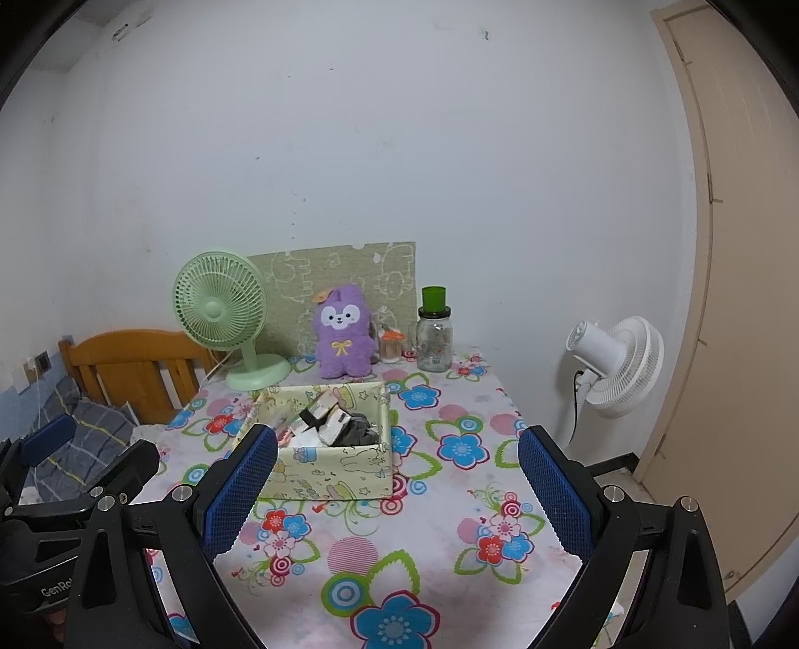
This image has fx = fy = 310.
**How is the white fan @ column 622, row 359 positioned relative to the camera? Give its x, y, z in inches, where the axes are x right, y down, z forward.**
(22.8, 1.7, 25.0)

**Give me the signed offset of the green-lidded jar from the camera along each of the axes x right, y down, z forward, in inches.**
(3.1, -1.2, 25.8)

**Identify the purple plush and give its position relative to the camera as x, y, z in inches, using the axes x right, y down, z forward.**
(-4.5, 0.5, 26.4)

